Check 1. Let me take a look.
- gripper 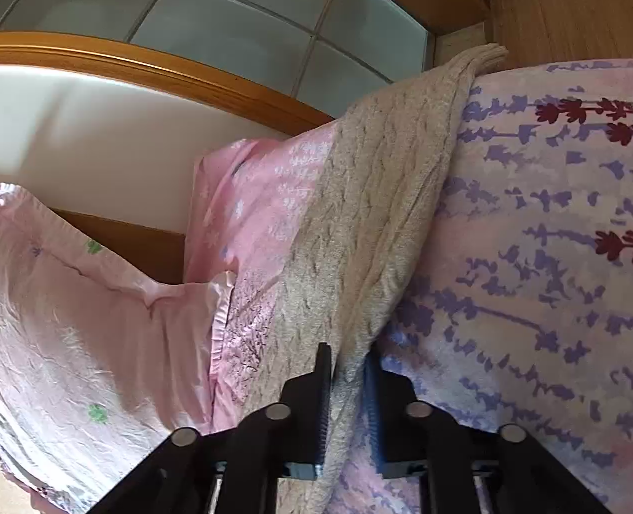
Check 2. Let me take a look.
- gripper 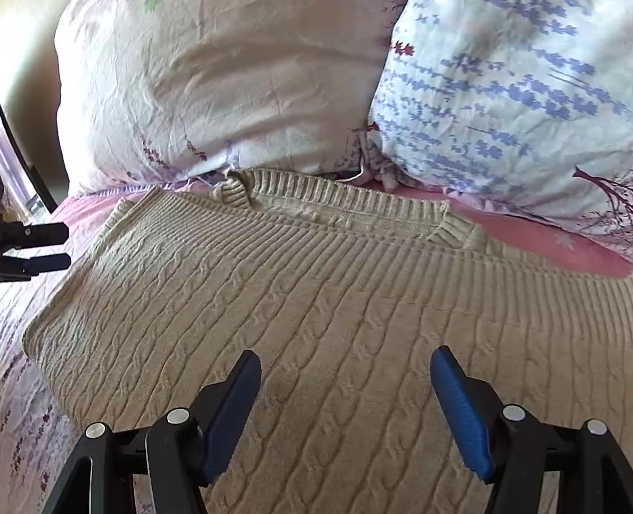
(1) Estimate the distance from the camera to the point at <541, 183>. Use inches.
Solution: Roughly 6.0 inches from the viewpoint.
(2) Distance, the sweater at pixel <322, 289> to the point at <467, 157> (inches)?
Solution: Straight line: 4.9 inches.
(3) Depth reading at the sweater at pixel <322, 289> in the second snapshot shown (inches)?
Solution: Looks like 6.5 inches.
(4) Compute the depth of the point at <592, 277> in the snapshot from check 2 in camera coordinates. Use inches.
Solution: I'd estimate 5.7 inches.
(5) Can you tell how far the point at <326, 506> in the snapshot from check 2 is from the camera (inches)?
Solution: That's 3.6 inches.
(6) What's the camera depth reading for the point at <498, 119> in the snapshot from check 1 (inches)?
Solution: I'd estimate 3.6 inches.
